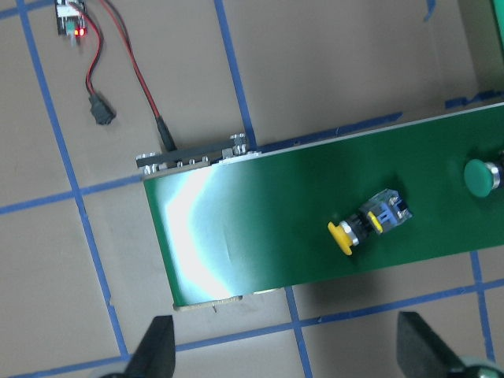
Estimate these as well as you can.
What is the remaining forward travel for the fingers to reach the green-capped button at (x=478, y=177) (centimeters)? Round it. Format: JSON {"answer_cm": 22}
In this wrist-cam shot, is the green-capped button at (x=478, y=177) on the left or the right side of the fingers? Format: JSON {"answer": "right"}
